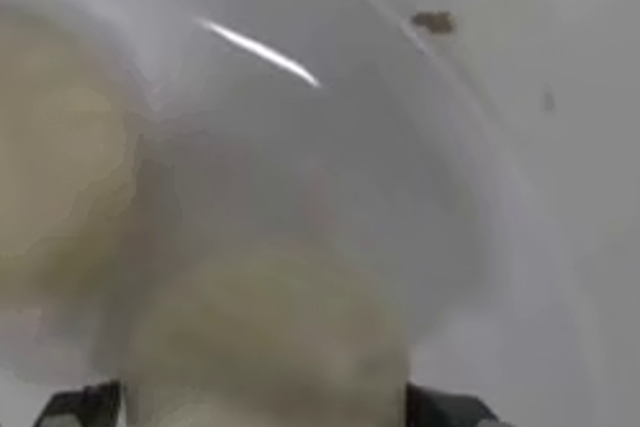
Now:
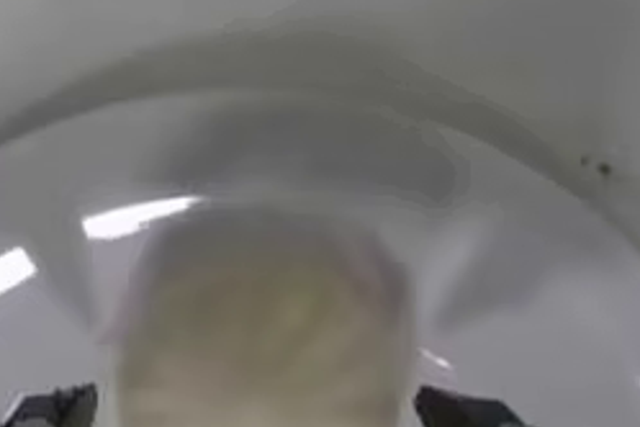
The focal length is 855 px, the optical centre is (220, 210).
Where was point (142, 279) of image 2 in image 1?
out of view
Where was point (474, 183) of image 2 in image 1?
out of view
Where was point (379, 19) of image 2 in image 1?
out of view
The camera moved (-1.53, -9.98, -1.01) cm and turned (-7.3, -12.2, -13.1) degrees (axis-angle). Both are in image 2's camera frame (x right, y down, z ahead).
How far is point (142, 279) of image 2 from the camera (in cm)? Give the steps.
Match in image 1: out of view, so can't triangulate
Estimated depth ≈ 25.4 cm
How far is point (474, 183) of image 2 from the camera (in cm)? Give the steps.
Match in image 1: out of view, so can't triangulate
Estimated depth ≈ 24.6 cm
